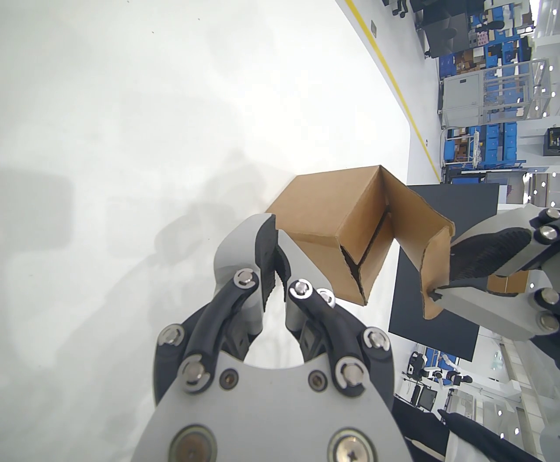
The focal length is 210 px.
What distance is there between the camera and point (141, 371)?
4.77 inches

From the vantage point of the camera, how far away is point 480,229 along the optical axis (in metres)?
0.113

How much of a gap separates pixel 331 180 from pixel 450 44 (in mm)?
4990

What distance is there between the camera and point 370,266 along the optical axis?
0.158 m

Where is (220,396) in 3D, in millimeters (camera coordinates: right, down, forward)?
(-14, 43, 53)

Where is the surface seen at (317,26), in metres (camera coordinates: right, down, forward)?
(0.048, -0.228, 0.217)

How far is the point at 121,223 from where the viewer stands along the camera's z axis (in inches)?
4.31

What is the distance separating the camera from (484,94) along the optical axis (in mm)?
4104

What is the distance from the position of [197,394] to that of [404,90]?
3.642m

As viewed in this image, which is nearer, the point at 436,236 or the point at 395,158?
the point at 436,236

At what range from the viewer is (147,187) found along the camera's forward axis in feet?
0.385

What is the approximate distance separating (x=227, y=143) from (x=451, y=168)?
7.778m

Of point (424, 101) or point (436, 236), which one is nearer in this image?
point (436, 236)

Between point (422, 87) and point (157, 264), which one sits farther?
point (422, 87)

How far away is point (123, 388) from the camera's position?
0.373ft

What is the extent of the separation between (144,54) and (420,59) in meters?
4.845

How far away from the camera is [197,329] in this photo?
0.216ft

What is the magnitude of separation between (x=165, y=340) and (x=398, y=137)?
21.49 inches

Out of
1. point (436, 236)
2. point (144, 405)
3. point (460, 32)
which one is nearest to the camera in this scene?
point (436, 236)

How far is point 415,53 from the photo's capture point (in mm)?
2982

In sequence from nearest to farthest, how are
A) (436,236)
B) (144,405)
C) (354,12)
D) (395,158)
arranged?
(436,236)
(144,405)
(395,158)
(354,12)

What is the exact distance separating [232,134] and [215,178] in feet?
0.121

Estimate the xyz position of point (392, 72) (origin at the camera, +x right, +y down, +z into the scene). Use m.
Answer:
(1.368, -1.854, 2.276)
